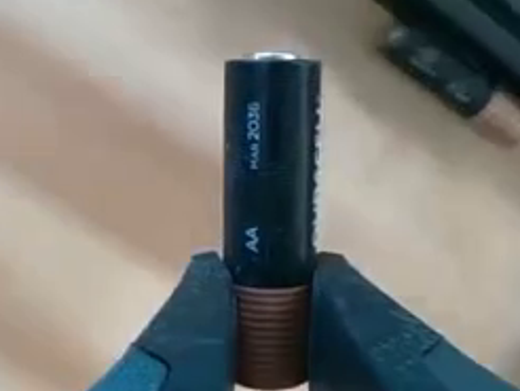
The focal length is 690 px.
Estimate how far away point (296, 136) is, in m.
0.094
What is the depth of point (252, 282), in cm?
9.5
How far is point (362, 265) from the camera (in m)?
0.195
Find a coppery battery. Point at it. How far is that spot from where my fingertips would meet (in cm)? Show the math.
Where the fingertips would meet: pixel (269, 286), depth ≈ 10.9 cm
Coppery battery: pixel (271, 81), depth ≈ 9.3 cm
Forward = object depth - fingertip depth = 9.3 - 10.9 = -1.6 cm
Right of the fingertips ≈ -0.1 cm
Down from the fingertips ≈ -3.0 cm
Straight-line distance = sqrt(forward^2 + right^2 + down^2) = sqrt((-1.6)^2 + (-0.1)^2 + (-3.0)^2) = 3.4 cm
